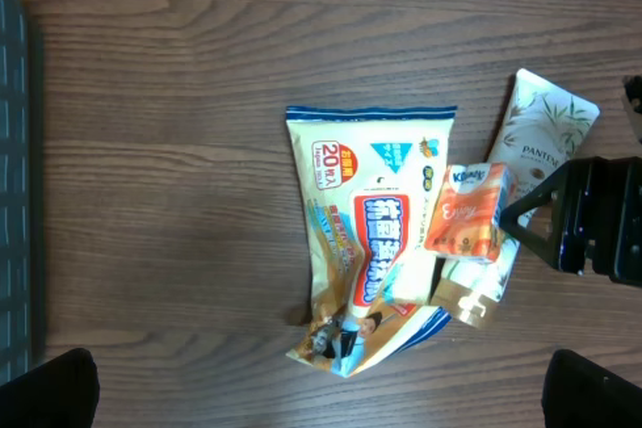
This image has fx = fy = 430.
[request] Does dragging the orange packet located at [464, 233] rightward take it away from the middle of the image?
[reply] yes
[request] Suppose the white Pantene tube is centered in the frame; which way should the camera turn to center the snack pouch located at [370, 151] instead, right or left?
[reply] left
[request] To push the snack pouch toward the white Pantene tube, should I put my hand on the left or right side of the snack pouch, as seen from the camera?
[reply] left
[request] Coming at the orange packet located at [464, 233] from the side nearest the gripper: is that from the left or right in the image?
[reply] left
[request] If y grows downward from the top of the photo, does the orange packet located at [464, 233] have a bigger y than the white Pantene tube?
[reply] yes
